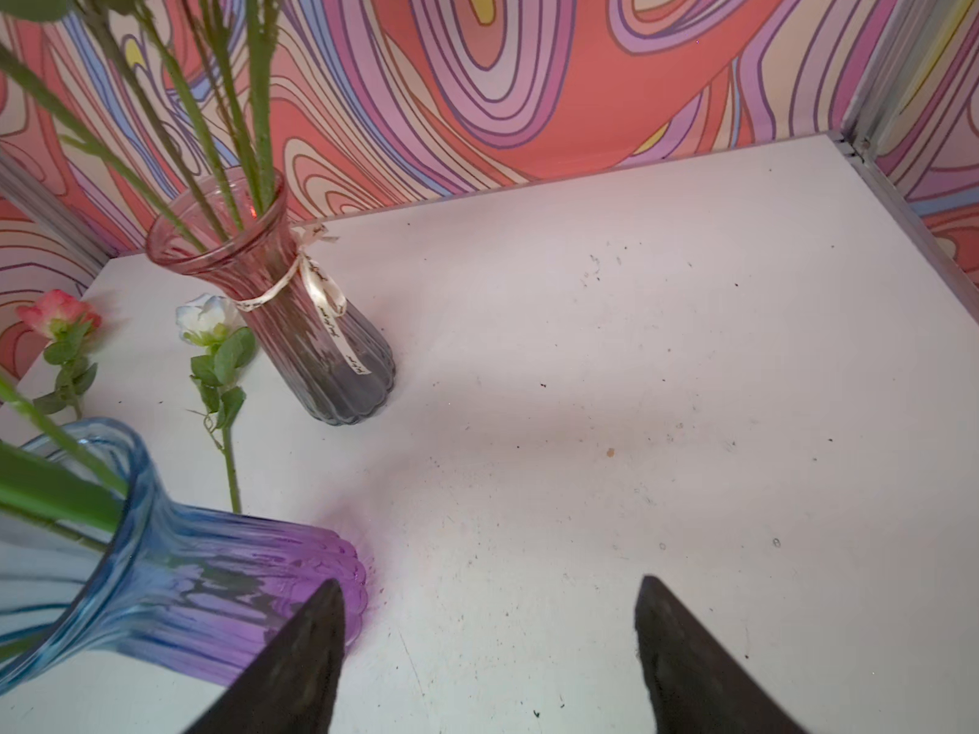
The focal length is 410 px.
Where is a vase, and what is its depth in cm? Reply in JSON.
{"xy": [198, 582], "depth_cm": 19.7}
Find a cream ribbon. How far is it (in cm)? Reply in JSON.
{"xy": [325, 294], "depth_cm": 32.2}
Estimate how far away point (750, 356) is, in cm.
37.4
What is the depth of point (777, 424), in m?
0.337
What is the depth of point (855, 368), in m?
0.348
